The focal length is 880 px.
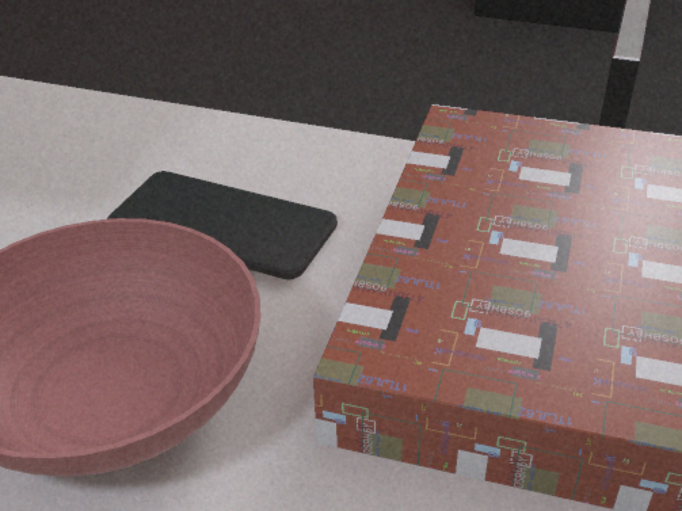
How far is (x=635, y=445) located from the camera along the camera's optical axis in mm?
406

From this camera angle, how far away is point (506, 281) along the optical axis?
0.495m

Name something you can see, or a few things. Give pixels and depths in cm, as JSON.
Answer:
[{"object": "phone", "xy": [236, 221], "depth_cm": 62.1}, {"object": "bowl", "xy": [86, 346], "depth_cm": 53.2}]

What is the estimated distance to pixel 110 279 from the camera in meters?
0.551

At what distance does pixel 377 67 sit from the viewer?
2.824 m

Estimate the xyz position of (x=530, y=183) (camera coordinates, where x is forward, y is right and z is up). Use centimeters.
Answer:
(57.0, 12.3, 4.7)

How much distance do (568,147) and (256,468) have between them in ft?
1.013

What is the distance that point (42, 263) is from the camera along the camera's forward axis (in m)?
0.538

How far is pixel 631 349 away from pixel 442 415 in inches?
4.18

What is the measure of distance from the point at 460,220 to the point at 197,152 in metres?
0.260

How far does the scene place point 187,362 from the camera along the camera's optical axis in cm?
51.8

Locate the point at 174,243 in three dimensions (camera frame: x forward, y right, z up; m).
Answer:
(0.542, -0.103, 0.008)

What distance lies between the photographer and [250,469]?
18.21 inches

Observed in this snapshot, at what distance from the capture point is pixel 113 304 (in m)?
0.548
